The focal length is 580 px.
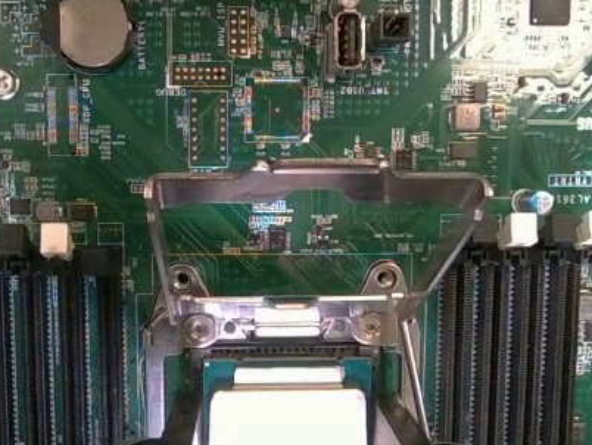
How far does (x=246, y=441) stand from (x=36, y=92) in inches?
4.13

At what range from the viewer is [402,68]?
0.160m

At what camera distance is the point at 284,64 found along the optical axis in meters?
0.156

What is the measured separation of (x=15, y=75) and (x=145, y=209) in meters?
0.049

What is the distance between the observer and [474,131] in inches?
6.43

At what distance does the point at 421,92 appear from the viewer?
16.1cm

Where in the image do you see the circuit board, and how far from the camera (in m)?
(127,257), 0.153 m

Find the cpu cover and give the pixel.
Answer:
(315,190)

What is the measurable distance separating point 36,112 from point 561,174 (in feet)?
0.471

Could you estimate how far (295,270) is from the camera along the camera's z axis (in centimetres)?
15.9

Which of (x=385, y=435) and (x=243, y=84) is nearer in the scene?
(x=385, y=435)

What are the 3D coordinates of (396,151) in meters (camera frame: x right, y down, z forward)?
(0.027, -0.019, 0.160)

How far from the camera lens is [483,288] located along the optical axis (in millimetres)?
162

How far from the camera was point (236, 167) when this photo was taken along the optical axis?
0.155 m

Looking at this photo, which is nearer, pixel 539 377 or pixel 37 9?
pixel 37 9

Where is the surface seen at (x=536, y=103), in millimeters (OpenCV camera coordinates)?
(65, -32, 165)

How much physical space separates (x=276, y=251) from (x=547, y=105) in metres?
0.084

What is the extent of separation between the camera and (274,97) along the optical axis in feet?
0.511
